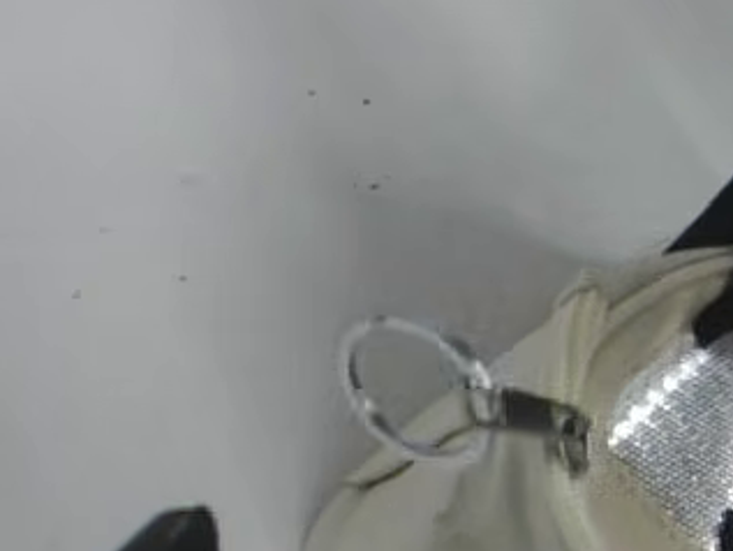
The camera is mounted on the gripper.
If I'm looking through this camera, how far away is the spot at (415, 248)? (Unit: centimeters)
36 centimeters
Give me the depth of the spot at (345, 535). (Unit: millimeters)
292 millimeters
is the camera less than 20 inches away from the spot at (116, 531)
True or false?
true
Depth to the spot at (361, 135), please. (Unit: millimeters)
370 millimeters
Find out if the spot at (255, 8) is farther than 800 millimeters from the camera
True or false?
false
